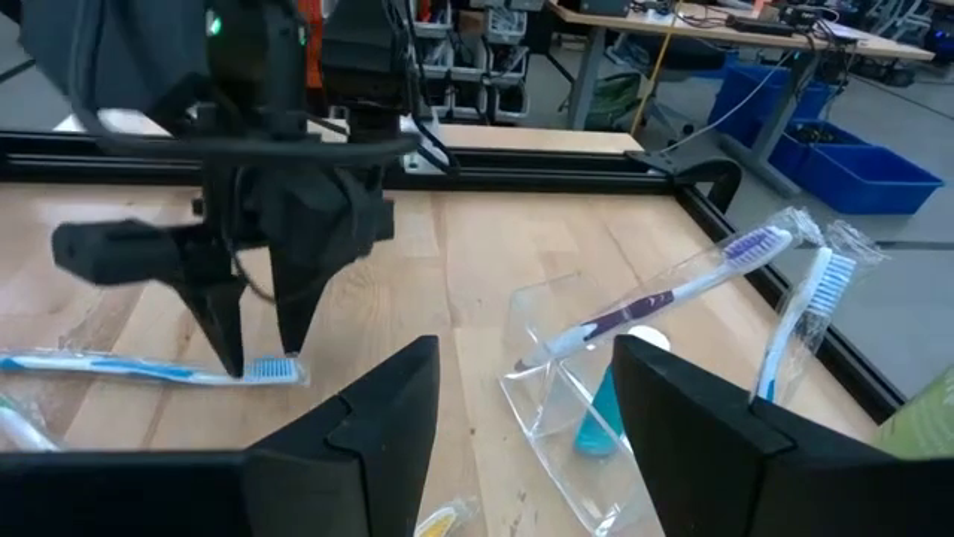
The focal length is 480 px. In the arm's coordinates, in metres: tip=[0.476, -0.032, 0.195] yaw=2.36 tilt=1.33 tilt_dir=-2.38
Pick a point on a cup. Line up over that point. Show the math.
Cup: at (574, 372)
Going straight down, the gripper lands: below the picture
Gap right in the picture ~ 0.077 m
Gap up in the picture ~ 0.171 m
Picture right, in the arm's axes = (cos(yaw), sin(yaw)) = (cos(2.36), sin(2.36)) = (-0.710, 0.704)
Picture up, in the arm's axes = (-sin(yaw), cos(yaw)) = (-0.704, -0.710)
Move = gap right * picture right + gap up * picture up = 0.077 * (-0.710, 0.704) + 0.171 * (-0.704, -0.710) = (-0.175, -0.067) m
New position = tip + move = (0.476, -0.032) + (-0.175, -0.067) = (0.301, -0.099) m
Distance to move = sqrt((-0.175)**2 + (-0.067)**2) = 0.187 m
Already lined up (within 0.02 m)? 0.187 >= 0.02, so no
